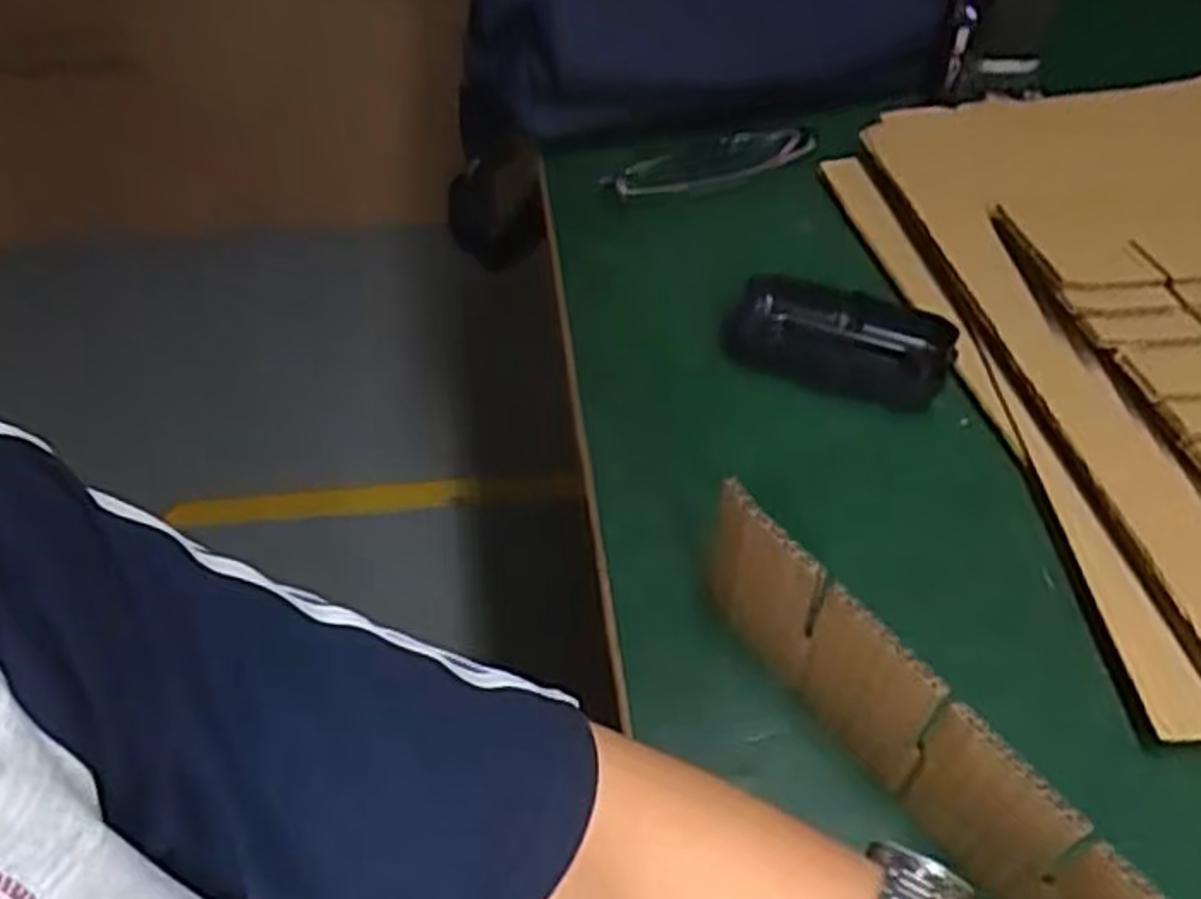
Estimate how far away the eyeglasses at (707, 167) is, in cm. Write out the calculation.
Edges: (602, 187), (814, 134)
Real size ≈ 13.0 cm
Apparent size = √((814 - 602)² + (187 - 134)²) = 219 px
Focal length ≈ 1070 px
Distance = focal length · real size / apparent size = 1070 · 13.0 / 219 = 63.5 cm
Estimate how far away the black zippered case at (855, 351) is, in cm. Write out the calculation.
Edges: (729, 310), (951, 369)
Real size ≈ 11.8 cm
Apparent size = √((951 - 729)² + (369 - 310)²) = 230 px
Distance = focal length · real size / apparent size = 1070 · 11.8 / 230 = 54.9 cm
